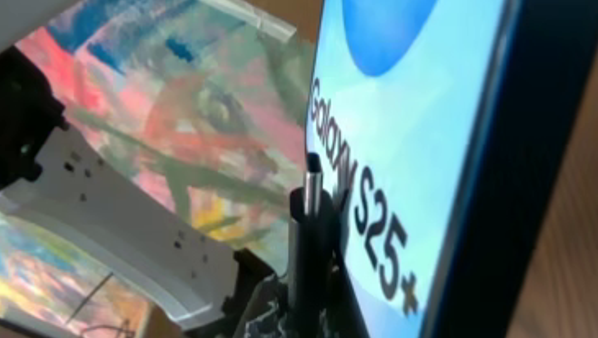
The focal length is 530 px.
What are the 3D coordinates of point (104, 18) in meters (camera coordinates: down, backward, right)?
(-0.278, -0.959, -0.362)

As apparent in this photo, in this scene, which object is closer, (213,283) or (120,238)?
(120,238)

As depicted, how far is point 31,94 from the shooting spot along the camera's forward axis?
349 mm

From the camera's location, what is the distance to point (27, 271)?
1528 millimetres

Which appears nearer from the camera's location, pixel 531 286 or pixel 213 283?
pixel 531 286

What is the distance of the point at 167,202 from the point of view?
1316mm

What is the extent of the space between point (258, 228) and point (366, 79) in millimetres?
1290

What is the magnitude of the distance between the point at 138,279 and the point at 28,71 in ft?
0.569

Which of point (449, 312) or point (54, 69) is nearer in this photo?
point (449, 312)

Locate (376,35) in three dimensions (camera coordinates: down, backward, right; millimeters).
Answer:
(-18, -71, 10)

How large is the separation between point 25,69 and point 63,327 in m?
1.589

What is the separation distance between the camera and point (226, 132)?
1126 mm

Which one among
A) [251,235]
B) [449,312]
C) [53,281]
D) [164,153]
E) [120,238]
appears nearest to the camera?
[449,312]

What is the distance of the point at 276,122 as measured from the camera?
1095mm

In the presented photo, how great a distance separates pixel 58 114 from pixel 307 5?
0.603 metres

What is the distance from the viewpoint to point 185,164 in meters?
1.213

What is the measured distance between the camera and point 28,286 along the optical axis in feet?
5.175

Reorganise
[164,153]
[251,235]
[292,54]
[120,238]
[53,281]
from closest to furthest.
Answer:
[120,238] → [292,54] → [164,153] → [251,235] → [53,281]

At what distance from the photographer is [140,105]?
1100 millimetres

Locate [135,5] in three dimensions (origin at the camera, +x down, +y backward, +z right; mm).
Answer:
(-295, -934, -296)

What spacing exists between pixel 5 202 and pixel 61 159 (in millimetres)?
44

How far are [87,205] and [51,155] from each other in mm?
43

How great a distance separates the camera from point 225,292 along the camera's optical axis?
0.447m
